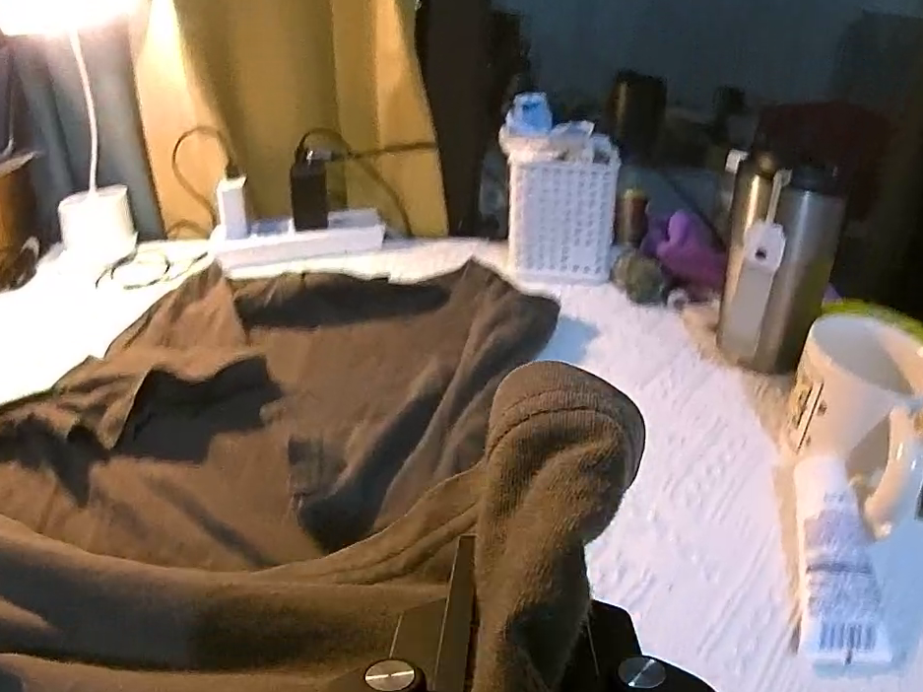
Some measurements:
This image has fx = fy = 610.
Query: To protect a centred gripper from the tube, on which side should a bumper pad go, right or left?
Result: right
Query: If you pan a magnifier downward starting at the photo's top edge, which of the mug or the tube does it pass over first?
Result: the mug
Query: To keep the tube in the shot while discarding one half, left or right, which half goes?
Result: left
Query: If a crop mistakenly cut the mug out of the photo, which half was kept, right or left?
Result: left
